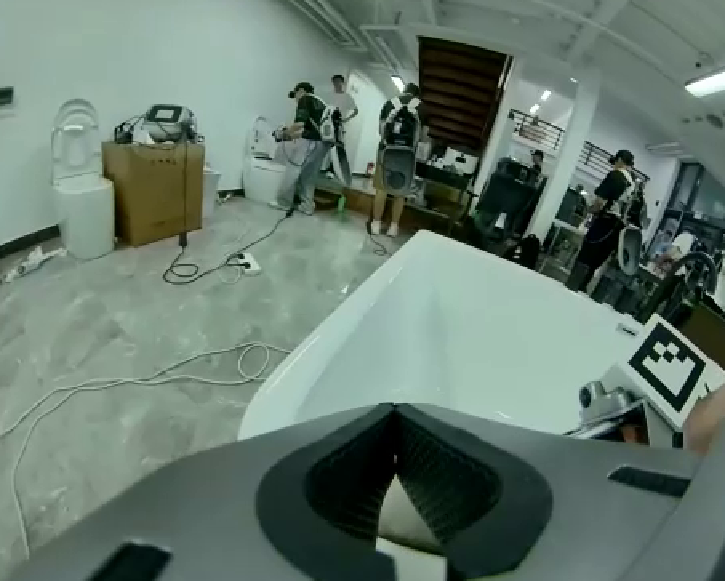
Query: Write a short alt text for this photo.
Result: A gripper is held by a white bathtub in a workshop where several people wear backpack-like gear.
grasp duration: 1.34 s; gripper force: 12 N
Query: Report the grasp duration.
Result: The grasp duration is 1.34 s.
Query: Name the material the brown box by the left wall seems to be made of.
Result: Cardboard
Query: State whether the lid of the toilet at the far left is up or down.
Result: The lid of that toilet is up.
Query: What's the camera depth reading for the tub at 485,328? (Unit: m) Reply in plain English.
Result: The tub at 485,328 is at a depth of 0.65 metres.
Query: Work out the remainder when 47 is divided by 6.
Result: The remainder is 5, since 6 times 7 is 42.
